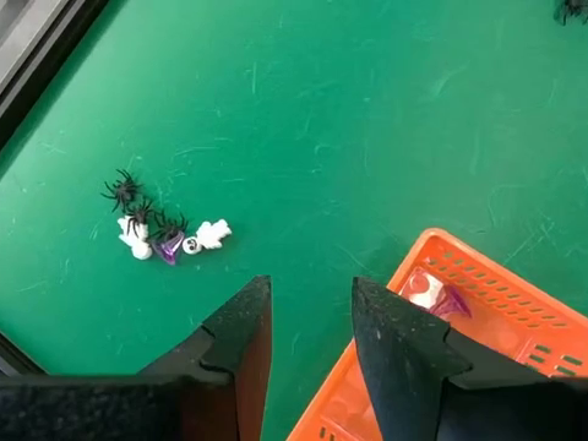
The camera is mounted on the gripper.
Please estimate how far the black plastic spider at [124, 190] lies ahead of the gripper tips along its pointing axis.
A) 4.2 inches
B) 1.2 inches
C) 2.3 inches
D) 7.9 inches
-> D) 7.9 inches
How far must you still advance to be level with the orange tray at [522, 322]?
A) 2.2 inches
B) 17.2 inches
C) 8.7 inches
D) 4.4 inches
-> D) 4.4 inches
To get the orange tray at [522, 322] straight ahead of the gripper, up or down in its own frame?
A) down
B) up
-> A) down
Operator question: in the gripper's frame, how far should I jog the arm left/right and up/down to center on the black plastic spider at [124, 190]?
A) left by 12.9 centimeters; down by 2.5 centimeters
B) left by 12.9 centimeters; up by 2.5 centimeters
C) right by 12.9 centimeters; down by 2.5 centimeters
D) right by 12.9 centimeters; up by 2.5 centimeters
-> A) left by 12.9 centimeters; down by 2.5 centimeters
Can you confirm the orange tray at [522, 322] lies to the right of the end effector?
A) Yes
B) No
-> A) Yes
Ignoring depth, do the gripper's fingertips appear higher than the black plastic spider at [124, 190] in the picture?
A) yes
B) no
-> B) no
